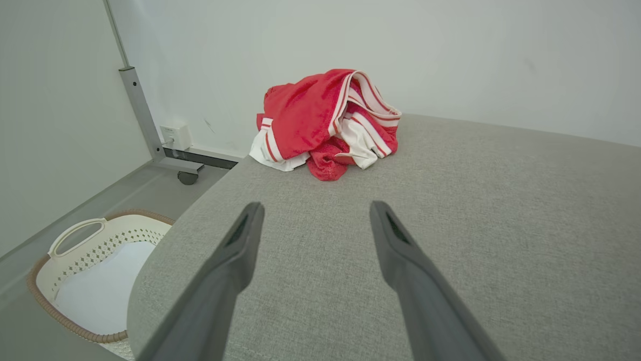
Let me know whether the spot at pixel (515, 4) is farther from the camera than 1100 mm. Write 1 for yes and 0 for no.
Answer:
0
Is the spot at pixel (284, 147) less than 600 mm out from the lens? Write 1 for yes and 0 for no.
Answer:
1
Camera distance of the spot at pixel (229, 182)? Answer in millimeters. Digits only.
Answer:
345
